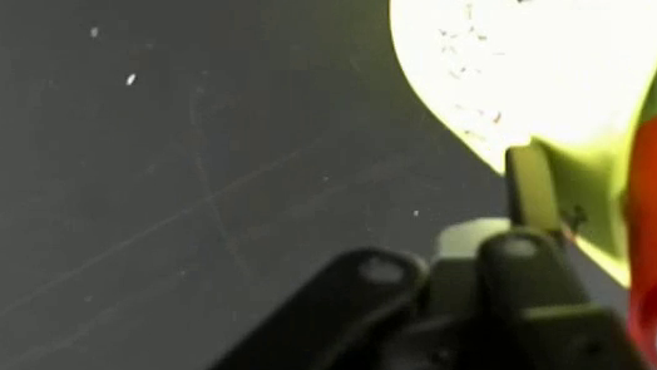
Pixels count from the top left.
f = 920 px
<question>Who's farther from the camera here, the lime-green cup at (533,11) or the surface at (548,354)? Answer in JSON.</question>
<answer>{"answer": "lime-green cup at (533,11)"}</answer>
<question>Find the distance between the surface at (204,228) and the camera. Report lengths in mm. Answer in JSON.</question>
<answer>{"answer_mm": 238}</answer>
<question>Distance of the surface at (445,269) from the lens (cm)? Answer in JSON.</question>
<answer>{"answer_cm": 13.0}</answer>
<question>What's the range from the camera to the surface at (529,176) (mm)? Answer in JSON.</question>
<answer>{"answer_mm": 150}</answer>
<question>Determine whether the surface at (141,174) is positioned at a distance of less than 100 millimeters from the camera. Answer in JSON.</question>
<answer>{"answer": false}</answer>
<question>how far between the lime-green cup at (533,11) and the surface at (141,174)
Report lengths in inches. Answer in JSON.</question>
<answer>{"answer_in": 4.1}</answer>
